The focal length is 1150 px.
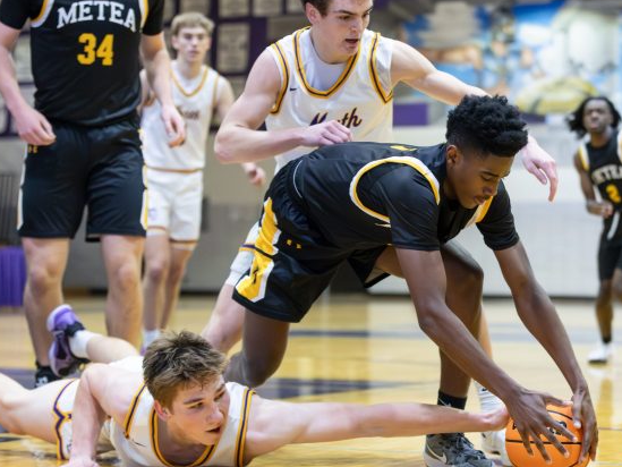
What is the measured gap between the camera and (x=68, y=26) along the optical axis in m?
5.37

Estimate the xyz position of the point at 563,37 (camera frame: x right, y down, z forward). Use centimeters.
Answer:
(324, -251, 1477)

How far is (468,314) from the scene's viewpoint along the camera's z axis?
3990 millimetres

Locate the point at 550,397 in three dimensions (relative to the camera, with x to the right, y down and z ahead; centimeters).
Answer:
(69, 47, 330)

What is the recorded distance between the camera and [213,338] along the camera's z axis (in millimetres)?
4742

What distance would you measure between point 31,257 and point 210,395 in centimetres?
215

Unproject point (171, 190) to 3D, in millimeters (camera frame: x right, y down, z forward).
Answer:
(-1040, -317, 8593)

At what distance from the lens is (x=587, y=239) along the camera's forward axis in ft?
48.8

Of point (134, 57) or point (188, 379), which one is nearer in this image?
point (188, 379)

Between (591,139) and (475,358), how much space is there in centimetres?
616

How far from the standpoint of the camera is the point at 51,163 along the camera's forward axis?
5375 mm

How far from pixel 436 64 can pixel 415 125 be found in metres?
0.86

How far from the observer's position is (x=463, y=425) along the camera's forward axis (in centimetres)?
361

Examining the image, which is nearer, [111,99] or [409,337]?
[111,99]

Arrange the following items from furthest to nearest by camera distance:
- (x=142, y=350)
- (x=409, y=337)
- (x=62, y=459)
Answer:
(x=409, y=337) > (x=142, y=350) > (x=62, y=459)

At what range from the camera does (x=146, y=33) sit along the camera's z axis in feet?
18.9

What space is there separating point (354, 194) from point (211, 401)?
0.80 metres

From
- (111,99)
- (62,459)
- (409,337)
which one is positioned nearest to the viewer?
(62,459)

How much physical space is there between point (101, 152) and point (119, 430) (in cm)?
185

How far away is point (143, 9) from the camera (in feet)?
18.1

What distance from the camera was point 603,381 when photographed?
6.84m

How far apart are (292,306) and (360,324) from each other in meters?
7.36

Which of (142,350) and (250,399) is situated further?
(142,350)
